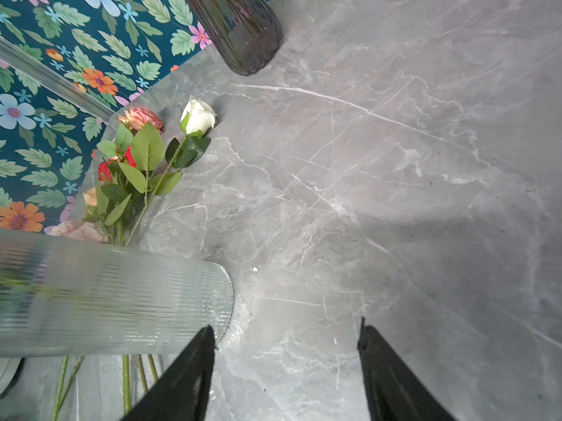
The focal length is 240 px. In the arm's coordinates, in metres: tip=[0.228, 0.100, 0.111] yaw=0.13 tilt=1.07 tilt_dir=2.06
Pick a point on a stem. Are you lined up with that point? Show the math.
Stem: at (64, 364)
Where the gripper would land if lowered vertically: (361, 337)
Error right in the picture ≈ -0.440 m
Error up in the picture ≈ -0.028 m
Picture right, in the arm's axes = (cos(yaw), sin(yaw)) = (cos(0.13), sin(0.13)) = (0.992, 0.130)
Picture up, in the arm's axes = (-sin(yaw), cos(yaw)) = (-0.130, 0.992)
Move = error right × picture right + error up × picture up = -0.440 × (0.992, 0.130) + (-0.028) × (-0.130, 0.992) = (-0.433, -0.085) m
Goal = tip + move = (0.228, 0.100) + (-0.433, -0.085) = (-0.205, 0.015) m
Length of the move = √((-0.433)² + (-0.085)²) = 0.441 m
Lined up (within 0.02 m)? 0.441 ≥ 0.02, so no
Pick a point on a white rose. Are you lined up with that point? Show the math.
White rose: at (202, 116)
Where the gripper would land if lowered vertically: (361, 337)
Error right in the picture ≈ -0.186 m
Error up in the picture ≈ 0.284 m
Picture right, in the arm's axes = (cos(yaw), sin(yaw)) = (cos(0.13), sin(0.13)) = (0.992, 0.130)
Picture up, in the arm's axes = (-sin(yaw), cos(yaw)) = (-0.130, 0.992)
Move = error right × picture right + error up × picture up = -0.186 × (0.992, 0.130) + 0.284 × (-0.130, 0.992) = (-0.221, 0.258) m
Goal = tip + move = (0.228, 0.100) + (-0.221, 0.258) = (0.007, 0.358) m
Length of the move = √((-0.221)² + 0.258²) = 0.340 m
Lined up (within 0.02 m)? 0.340 ≥ 0.02, so no
